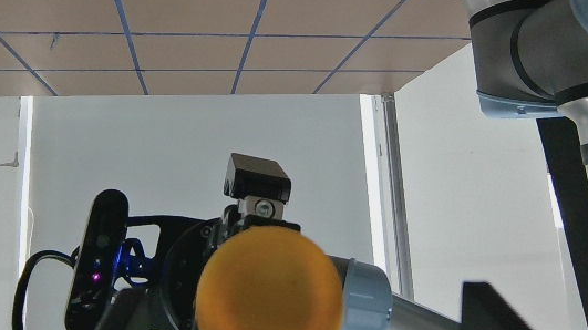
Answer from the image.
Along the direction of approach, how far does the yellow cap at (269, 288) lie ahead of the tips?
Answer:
~0.043 metres.
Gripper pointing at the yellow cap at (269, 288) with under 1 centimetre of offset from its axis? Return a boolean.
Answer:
False
